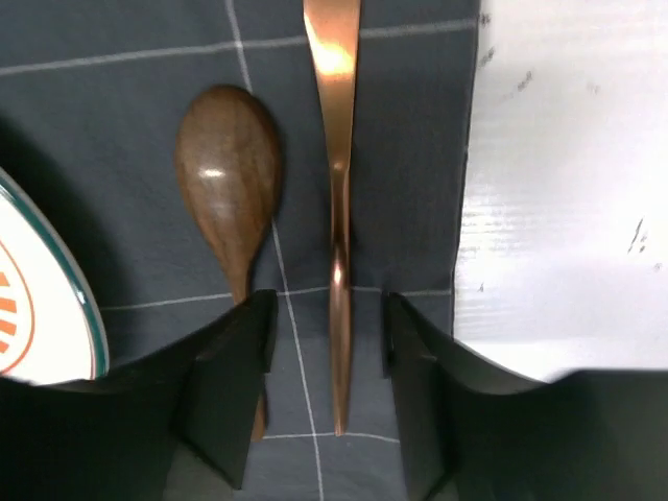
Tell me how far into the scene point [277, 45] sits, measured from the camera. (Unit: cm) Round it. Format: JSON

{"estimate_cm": 11}

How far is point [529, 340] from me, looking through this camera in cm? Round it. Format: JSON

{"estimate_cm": 17}

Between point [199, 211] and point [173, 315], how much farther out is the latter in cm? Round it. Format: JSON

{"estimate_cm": 3}

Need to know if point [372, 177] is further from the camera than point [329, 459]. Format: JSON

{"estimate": false}

